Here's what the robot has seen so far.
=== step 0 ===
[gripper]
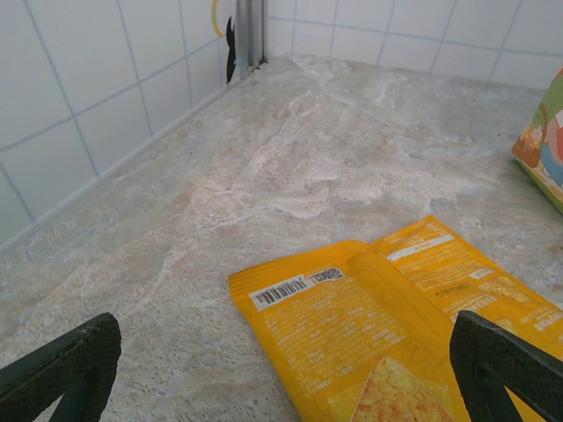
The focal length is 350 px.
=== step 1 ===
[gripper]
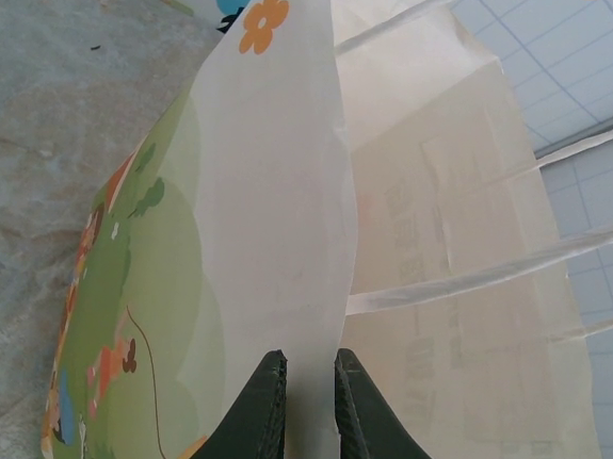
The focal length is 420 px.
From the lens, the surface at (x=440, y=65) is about 205 mm away.
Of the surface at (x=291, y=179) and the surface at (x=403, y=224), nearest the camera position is the surface at (x=291, y=179).
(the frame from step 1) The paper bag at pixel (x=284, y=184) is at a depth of 118 mm.
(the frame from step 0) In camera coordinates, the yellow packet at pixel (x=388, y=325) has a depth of 144 mm.
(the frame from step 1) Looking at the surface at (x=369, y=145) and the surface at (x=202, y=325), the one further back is the surface at (x=369, y=145).
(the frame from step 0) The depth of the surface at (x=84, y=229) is 219 mm.
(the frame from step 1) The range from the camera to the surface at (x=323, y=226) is 106 mm.
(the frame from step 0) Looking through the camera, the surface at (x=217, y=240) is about 215 mm away.
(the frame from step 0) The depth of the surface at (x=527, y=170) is 260 mm.
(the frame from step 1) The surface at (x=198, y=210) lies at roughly 142 mm from the camera.
